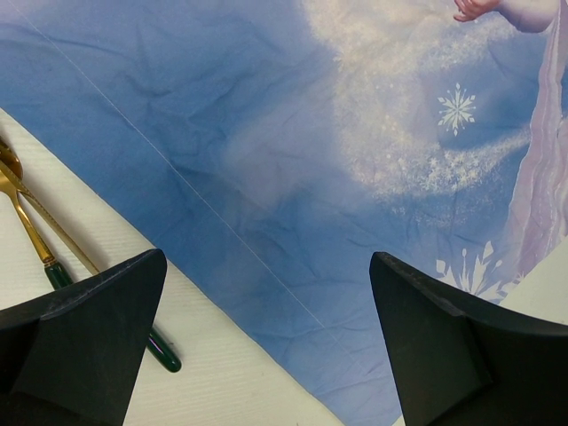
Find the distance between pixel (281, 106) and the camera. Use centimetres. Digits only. 25.6
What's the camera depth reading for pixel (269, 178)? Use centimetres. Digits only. 26.3
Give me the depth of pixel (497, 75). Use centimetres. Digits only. 31.0
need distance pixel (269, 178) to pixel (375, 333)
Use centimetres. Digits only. 17.5
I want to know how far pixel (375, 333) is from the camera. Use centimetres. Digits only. 31.7
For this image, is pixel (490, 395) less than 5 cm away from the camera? no
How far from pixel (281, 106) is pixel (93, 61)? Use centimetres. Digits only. 12.6
